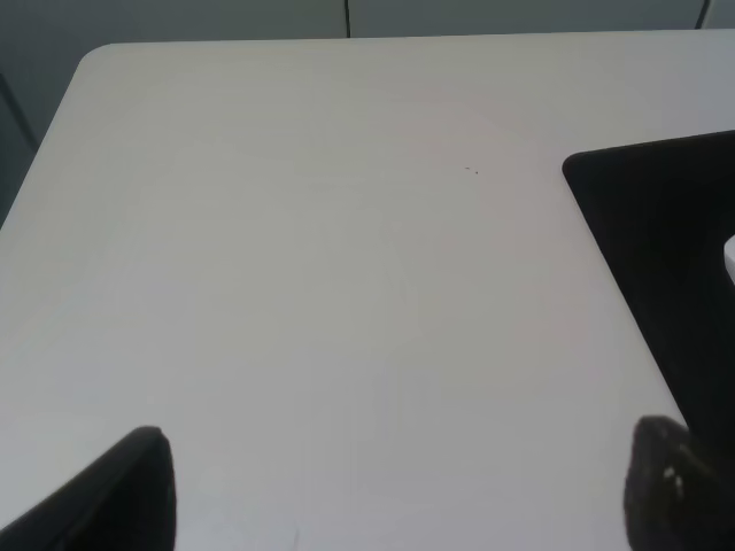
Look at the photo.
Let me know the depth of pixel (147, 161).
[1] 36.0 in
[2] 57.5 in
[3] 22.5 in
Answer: [3] 22.5 in
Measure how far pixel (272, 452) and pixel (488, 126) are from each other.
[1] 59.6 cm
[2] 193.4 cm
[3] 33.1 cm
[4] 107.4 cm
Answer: [3] 33.1 cm
